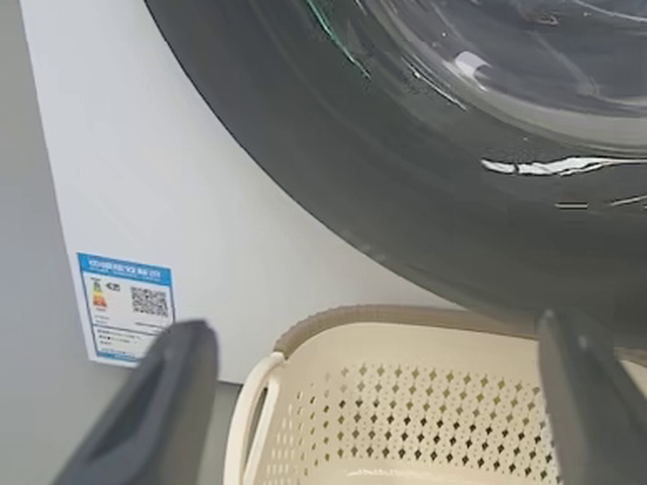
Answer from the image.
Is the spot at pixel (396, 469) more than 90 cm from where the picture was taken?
No
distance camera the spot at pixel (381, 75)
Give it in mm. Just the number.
415
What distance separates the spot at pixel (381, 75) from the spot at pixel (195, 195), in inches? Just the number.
6.2
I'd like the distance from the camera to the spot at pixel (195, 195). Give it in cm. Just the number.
51.5
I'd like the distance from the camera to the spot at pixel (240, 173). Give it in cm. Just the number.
49.6
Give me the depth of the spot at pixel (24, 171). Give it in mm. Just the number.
820
